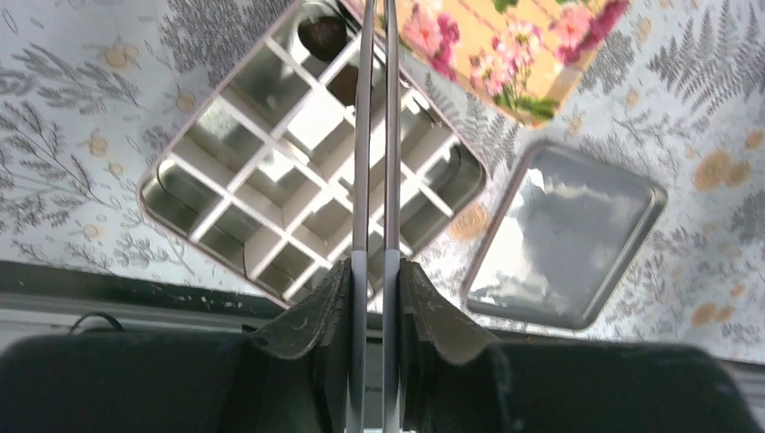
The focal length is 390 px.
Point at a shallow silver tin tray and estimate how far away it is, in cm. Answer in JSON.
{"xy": [580, 209], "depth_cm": 39.9}
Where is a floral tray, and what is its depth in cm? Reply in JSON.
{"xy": [511, 47], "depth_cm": 31.1}
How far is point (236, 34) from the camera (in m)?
0.266
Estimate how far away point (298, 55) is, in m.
0.273
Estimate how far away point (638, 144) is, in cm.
38.5
